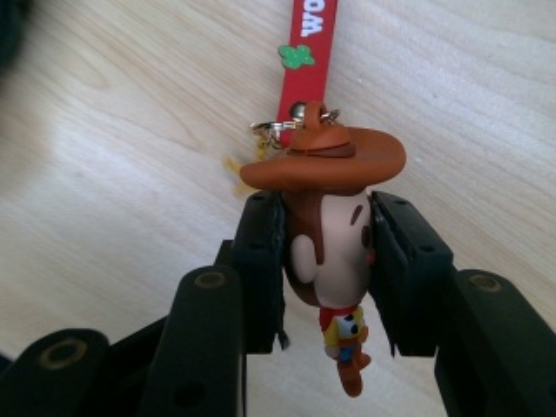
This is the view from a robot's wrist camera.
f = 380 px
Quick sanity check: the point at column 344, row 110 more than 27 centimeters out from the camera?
nope

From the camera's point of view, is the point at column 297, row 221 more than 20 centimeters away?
nope

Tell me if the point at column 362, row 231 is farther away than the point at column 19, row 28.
nope

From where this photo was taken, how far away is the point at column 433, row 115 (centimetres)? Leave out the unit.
16.0

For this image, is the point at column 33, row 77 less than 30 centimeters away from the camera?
yep

